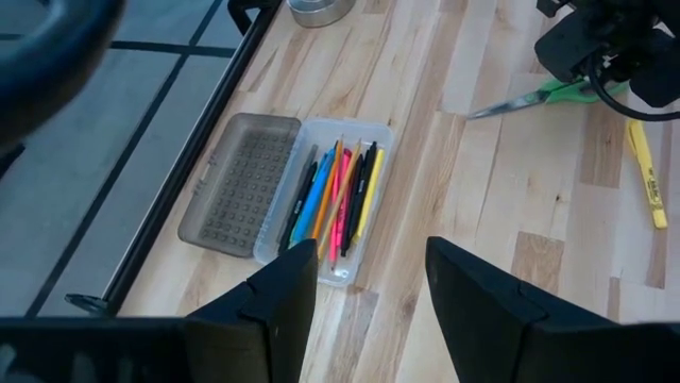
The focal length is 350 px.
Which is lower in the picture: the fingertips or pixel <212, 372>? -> pixel <212, 372>
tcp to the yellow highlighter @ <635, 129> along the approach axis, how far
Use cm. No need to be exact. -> 30
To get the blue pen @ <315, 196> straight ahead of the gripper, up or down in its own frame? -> down
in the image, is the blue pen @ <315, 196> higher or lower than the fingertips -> higher
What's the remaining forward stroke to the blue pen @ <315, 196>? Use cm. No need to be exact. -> 34
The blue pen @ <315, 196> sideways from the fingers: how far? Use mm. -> left: 48
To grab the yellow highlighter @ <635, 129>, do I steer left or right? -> right
